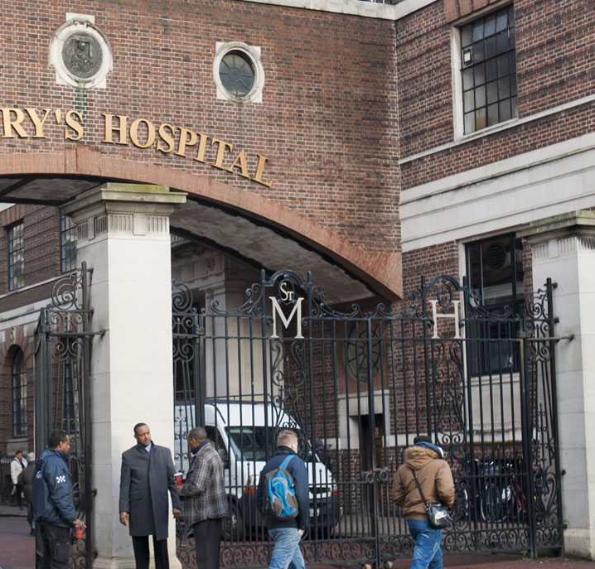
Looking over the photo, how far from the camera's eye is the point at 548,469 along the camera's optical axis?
1672 cm

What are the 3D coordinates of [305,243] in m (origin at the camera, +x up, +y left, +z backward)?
(0.75, -0.14, -25.18)

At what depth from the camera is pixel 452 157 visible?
24.3m

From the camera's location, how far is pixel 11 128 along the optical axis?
22321 millimetres

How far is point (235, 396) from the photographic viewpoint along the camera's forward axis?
75.3 feet

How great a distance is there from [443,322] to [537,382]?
22.7 feet

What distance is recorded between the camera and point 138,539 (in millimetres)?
13840

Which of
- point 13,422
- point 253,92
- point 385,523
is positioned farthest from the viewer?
point 13,422

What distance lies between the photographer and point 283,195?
24578mm

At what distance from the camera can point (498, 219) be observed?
23.1 metres

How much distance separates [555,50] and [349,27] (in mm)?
4967

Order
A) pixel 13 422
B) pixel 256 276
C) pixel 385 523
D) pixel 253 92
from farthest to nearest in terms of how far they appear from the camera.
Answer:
pixel 13 422 → pixel 256 276 → pixel 253 92 → pixel 385 523

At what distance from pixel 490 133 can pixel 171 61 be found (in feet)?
18.5

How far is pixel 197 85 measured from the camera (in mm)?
23917

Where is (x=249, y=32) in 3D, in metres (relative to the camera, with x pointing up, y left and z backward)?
(4.49, 0.87, -24.43)

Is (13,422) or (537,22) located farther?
(13,422)

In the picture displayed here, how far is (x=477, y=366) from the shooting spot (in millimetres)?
22934

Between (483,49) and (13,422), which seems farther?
(13,422)

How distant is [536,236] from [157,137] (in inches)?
346

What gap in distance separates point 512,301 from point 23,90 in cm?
880

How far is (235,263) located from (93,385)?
14743mm

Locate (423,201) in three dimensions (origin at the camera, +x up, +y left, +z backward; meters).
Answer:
(1.52, -2.32, -25.08)

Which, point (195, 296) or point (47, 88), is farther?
point (195, 296)
